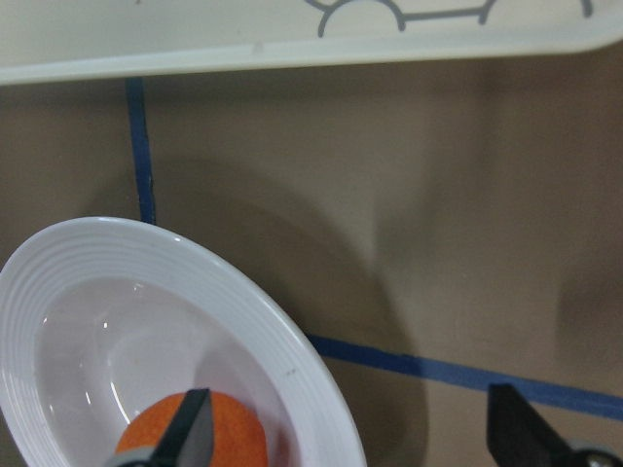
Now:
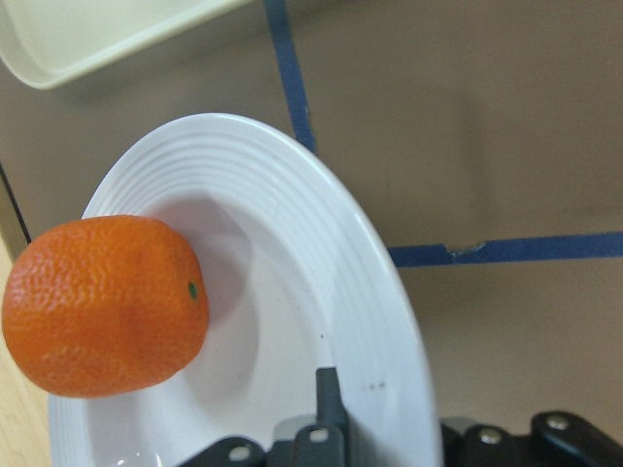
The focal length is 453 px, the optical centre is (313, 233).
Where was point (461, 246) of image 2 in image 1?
hidden
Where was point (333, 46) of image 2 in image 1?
[175, 127]
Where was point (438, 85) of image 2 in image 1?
[254, 187]
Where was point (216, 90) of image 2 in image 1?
[74, 132]
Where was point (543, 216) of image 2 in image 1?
[320, 317]
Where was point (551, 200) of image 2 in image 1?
[328, 306]
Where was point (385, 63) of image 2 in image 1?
[216, 156]
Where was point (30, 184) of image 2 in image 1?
out of view
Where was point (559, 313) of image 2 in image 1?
hidden
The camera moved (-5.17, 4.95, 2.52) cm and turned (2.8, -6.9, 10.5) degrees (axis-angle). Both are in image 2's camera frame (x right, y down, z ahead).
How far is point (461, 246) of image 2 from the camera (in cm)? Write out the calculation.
Match in image 1: hidden, so can't triangulate
Depth ~ 18.5 cm
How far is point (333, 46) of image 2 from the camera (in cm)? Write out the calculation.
Match in image 1: (175, 127)
Lens distortion: small
With the camera's turn undone = (175, 127) rotated by (-2.8, 6.9, -10.5) degrees = (219, 174)
Parallax in y = 174 - 46 = 128 px
Pixels from centre = 174 - 233 = -59 px
Depth = (focal length * move down - pixels from centre * move ahead) / parallax = (453 * 4.95 - (-59) * 2.52) / 128 = (2242.35 - (-148.68)) / 128 = 2391.03 / 128 = 18.7 cm
